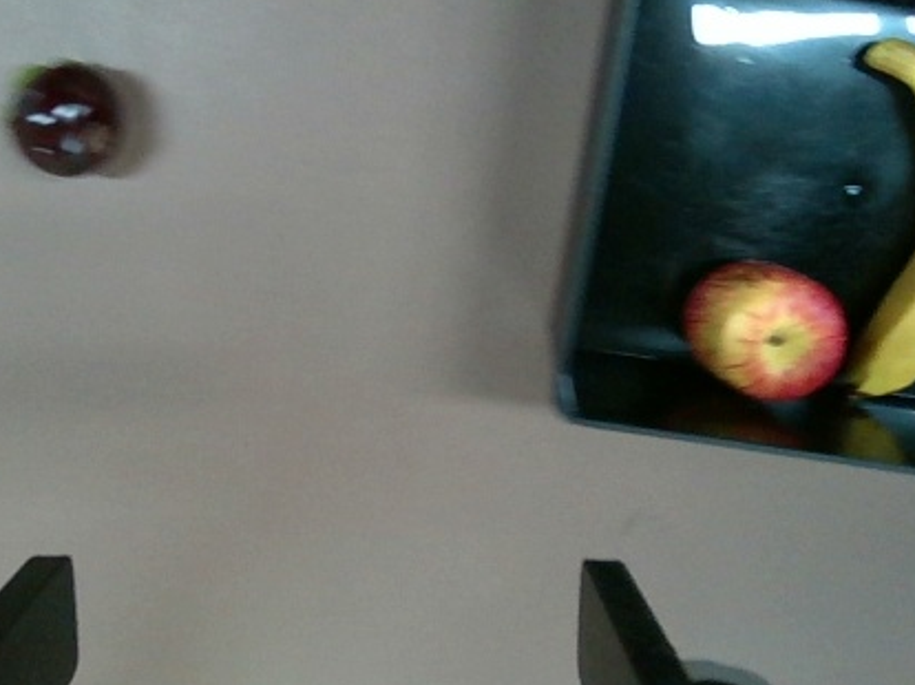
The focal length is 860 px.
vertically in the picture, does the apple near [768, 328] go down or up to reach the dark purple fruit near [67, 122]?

up

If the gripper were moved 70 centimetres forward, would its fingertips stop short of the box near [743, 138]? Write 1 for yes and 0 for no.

0

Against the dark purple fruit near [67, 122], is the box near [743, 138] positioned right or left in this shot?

right

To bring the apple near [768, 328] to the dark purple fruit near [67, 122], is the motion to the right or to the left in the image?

left

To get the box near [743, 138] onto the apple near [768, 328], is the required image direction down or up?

down

